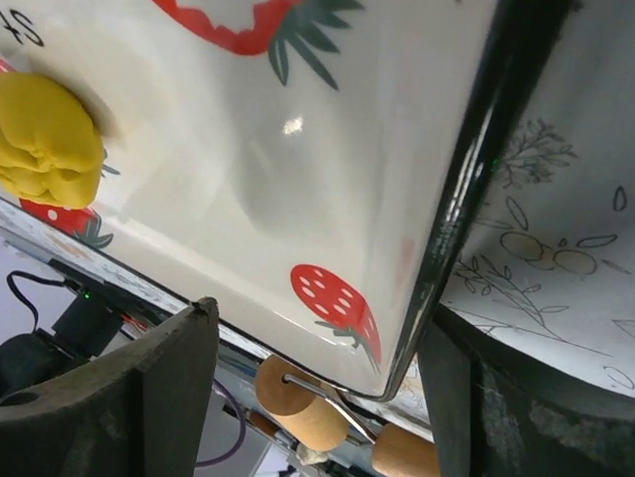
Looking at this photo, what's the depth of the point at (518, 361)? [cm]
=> roughly 9.0 cm
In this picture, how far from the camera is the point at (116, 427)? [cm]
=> roughly 7.4 cm
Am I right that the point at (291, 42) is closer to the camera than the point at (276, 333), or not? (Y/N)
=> Y
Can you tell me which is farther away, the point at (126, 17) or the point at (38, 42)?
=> the point at (38, 42)
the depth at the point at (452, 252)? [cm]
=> roughly 11.2 cm
